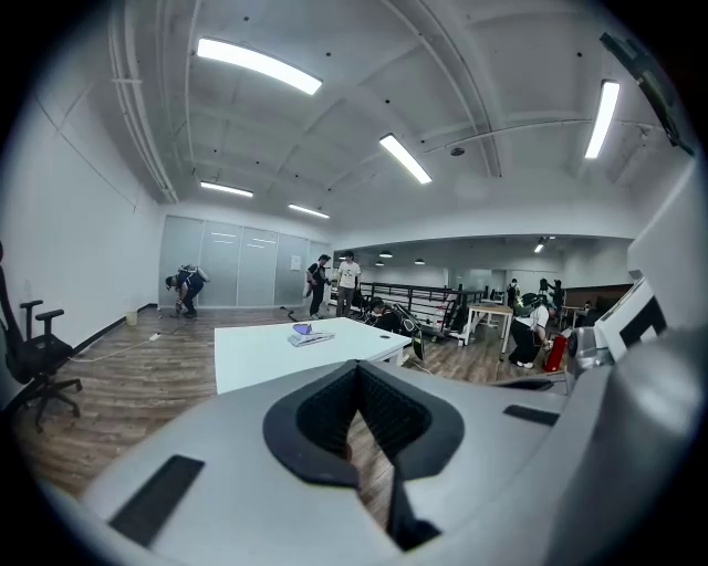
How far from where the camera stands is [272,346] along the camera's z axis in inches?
24.85

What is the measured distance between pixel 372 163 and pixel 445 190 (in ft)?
5.564

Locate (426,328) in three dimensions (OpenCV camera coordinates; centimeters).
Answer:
(137.1, 90.3, 299.6)

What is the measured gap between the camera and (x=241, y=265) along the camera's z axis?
4.067 meters

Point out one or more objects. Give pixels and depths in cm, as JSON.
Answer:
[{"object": "pack", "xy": [309, 335], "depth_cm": 71.7}]

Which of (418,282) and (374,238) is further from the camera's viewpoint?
(418,282)

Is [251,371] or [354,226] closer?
[251,371]

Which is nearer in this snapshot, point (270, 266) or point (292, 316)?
point (292, 316)

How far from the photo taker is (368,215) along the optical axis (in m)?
4.661

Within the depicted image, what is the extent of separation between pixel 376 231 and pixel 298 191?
2609mm

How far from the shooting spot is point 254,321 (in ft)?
10.501

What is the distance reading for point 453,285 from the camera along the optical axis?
4.985m

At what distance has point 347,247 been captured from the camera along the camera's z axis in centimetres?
537.0

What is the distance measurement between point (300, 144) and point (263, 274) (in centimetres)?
347.5

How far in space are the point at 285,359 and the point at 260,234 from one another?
15.887ft

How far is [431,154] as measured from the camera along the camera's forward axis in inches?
98.81

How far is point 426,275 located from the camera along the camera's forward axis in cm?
517.1

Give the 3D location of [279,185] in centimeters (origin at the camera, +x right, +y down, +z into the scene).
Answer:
(-211.0, -271.2, 404.4)
